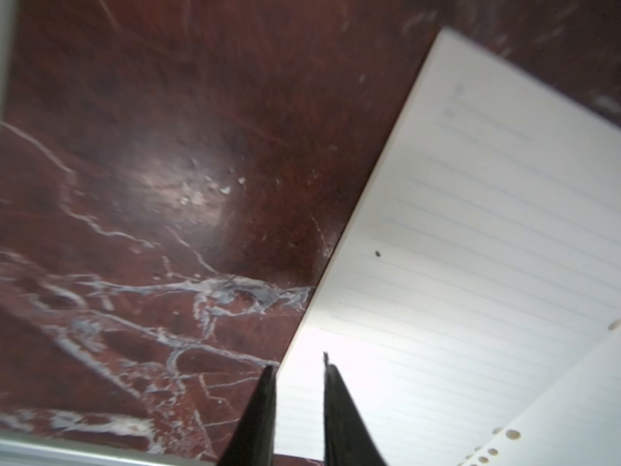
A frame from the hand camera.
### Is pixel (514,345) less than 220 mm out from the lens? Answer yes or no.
yes

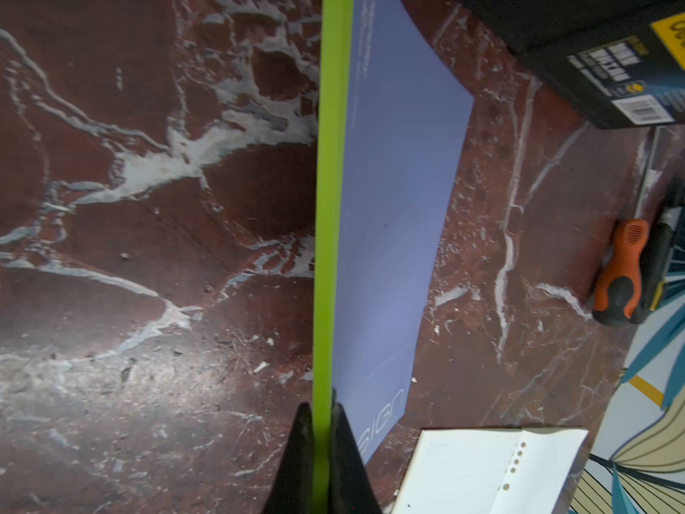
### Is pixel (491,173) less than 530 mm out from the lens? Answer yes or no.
yes

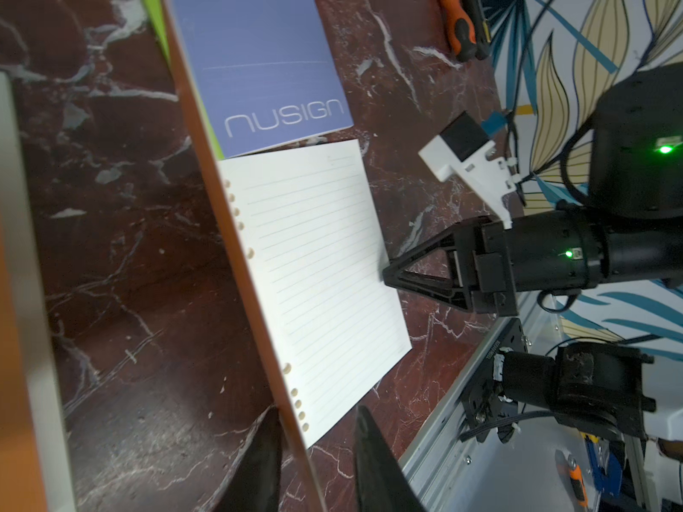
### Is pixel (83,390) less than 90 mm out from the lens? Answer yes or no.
no

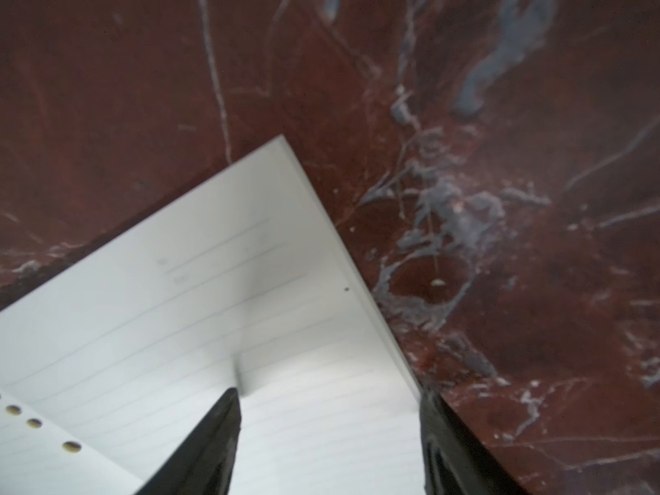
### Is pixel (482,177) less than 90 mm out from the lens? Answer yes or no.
yes

